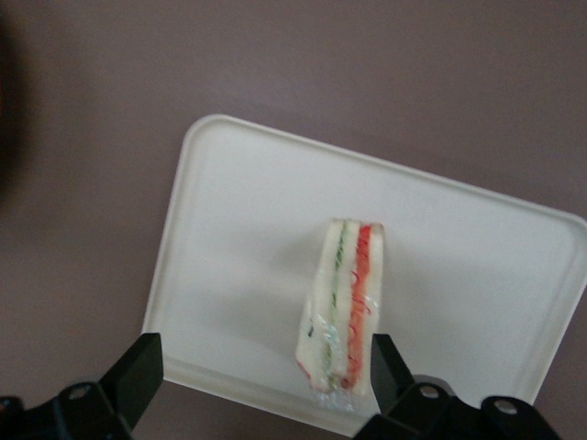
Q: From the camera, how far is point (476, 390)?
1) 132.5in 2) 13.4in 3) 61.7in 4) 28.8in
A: 2)
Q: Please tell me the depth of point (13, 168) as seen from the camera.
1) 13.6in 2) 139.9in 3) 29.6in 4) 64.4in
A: 1)
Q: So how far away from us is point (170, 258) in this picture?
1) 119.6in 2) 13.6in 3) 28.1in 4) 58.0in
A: 2)
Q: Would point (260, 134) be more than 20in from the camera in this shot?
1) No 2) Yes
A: 1)
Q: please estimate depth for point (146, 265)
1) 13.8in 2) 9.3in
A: 1)
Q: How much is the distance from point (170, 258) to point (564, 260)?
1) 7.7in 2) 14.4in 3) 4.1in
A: 2)
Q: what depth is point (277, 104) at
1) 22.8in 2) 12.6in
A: 2)
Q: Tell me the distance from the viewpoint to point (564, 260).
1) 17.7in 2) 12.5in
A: 2)
